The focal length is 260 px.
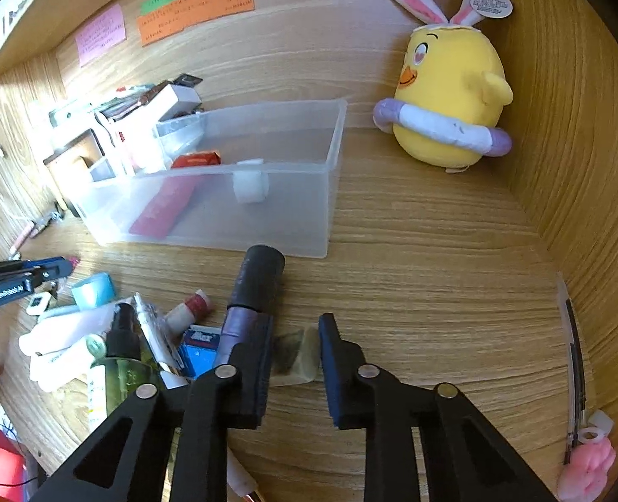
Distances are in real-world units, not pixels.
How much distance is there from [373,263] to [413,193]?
0.10 metres

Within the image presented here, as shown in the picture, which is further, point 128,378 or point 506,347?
point 506,347

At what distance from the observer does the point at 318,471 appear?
0.09 meters

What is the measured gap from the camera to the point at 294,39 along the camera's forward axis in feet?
0.92

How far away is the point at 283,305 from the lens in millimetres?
159

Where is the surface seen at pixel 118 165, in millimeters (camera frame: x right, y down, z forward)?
(-220, -102, 233)

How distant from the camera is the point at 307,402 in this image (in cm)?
11.5

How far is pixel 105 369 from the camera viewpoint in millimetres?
85

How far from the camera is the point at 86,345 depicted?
0.09m

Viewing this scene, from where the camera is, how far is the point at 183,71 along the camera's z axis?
31.5cm

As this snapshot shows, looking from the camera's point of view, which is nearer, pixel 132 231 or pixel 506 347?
pixel 506 347

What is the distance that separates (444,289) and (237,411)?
0.15m

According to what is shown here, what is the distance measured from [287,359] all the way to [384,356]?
0.176 ft

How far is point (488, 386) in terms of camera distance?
0.11m

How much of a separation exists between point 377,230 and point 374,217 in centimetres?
1.7

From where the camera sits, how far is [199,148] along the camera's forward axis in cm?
29.9

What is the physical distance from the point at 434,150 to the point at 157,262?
278 mm

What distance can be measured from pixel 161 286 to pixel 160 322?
0.180 feet

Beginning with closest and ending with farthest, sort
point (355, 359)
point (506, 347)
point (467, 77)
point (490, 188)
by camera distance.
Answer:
1. point (355, 359)
2. point (506, 347)
3. point (467, 77)
4. point (490, 188)

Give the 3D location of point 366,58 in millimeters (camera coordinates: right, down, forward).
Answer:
(86, -271, 287)

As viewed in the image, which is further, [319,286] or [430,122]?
[430,122]

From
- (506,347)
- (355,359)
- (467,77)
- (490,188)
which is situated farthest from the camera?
(490,188)

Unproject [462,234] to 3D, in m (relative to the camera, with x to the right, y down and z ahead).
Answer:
(0.128, -0.015, 0.191)
